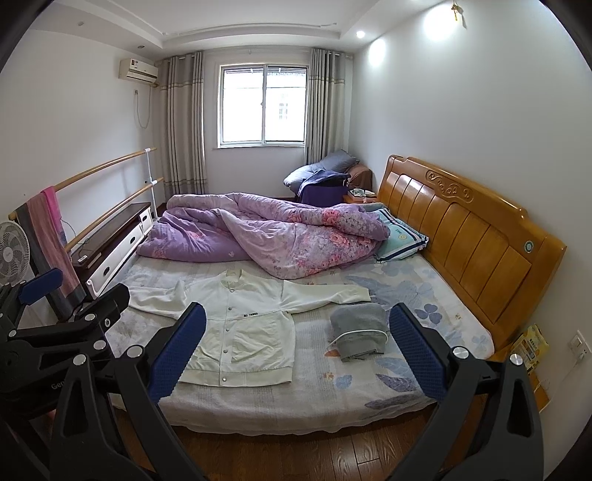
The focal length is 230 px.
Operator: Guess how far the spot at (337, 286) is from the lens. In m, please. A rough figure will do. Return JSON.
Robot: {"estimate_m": 1.2}
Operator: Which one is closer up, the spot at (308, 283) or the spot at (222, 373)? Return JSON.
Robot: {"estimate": "spot at (222, 373)"}
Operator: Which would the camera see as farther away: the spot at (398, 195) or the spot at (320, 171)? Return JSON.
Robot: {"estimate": "spot at (320, 171)"}
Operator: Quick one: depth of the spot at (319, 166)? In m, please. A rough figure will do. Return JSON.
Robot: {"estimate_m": 3.0}
